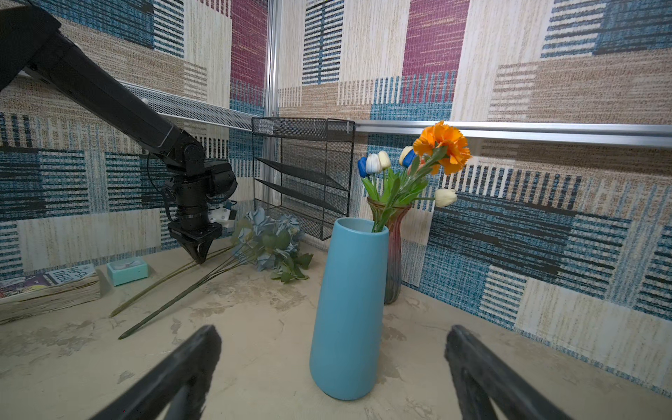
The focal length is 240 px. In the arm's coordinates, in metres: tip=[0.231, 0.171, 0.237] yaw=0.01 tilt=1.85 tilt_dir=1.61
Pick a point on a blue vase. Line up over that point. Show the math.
Blue vase: pixel (349, 309)
Spot straight below the gripper: below the image
Gap right in the image ≈ 0.035 m
Gap up in the image ≈ 0.179 m
Image right, in the arm's axes = (cos(yaw), sin(yaw)) = (cos(0.01), sin(0.01)) = (1.000, 0.010)
Image up, in the arm's axes = (-sin(yaw), cos(yaw)) = (-0.010, 1.000)
Move = gap right × image right + gap up × image up = 0.035 × (1.000, 0.010) + 0.179 × (-0.010, 1.000) = (0.033, 0.179) m
Target = tip + move = (0.231, 0.171) + (0.033, 0.179) = (0.264, 0.350) m
Distance to move = √(0.033² + 0.179²) = 0.182 m
Lined up before the move (within 0.02 m)? 0.182 ≥ 0.02, so no
